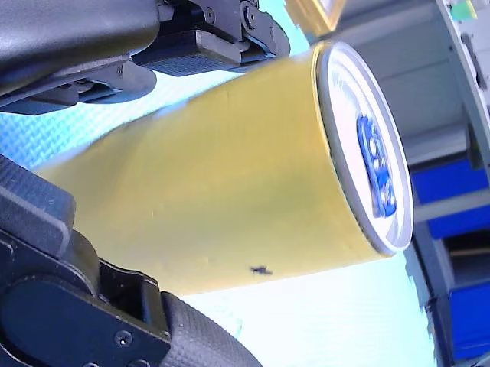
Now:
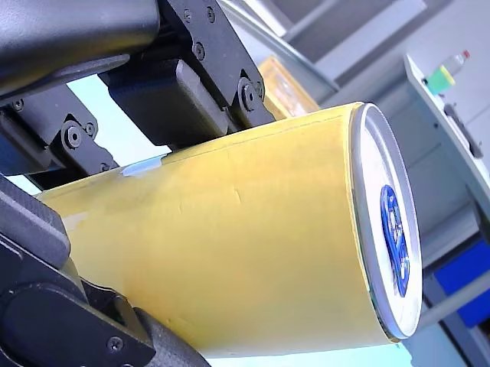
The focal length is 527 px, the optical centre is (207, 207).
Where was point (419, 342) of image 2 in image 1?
hidden
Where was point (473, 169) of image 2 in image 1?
[476, 98]
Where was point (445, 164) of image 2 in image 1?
[447, 79]
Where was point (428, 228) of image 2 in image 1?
[416, 132]
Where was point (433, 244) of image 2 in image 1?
[418, 148]
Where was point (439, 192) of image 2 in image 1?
[434, 102]
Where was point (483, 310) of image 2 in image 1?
[452, 227]
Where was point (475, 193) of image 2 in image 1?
[473, 120]
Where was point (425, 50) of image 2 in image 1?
out of view
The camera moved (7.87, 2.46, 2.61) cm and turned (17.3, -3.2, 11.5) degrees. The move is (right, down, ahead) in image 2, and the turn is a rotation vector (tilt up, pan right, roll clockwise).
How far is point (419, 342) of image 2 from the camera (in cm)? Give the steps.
In image 1: hidden, so can't triangulate
Depth by eye: about 234.9 cm
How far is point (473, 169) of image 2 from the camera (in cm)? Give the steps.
In image 1: (476, 98)
Lens distortion: too large to triangulate
Depth by eye: about 140.2 cm
